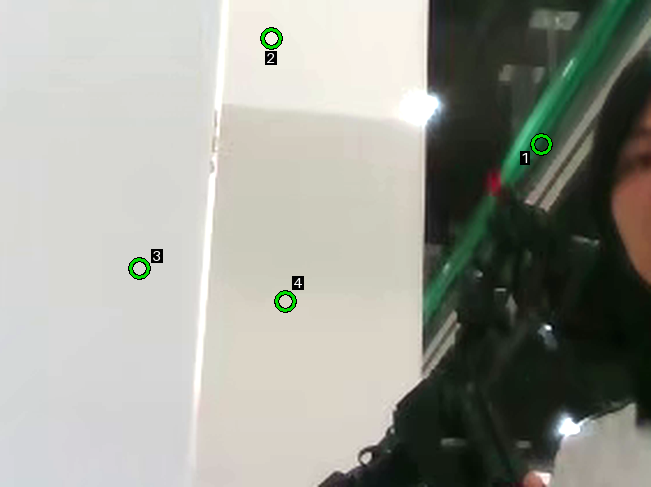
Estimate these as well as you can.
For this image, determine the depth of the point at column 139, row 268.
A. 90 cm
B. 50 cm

A

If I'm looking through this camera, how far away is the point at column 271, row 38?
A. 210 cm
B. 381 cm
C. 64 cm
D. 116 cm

A

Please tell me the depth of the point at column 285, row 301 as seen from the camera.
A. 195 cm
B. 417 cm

A

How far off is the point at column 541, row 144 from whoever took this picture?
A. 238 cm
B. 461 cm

B

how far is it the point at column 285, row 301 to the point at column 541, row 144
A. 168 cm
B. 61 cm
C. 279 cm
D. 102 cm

C

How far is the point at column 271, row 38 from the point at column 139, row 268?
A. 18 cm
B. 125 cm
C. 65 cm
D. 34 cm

B

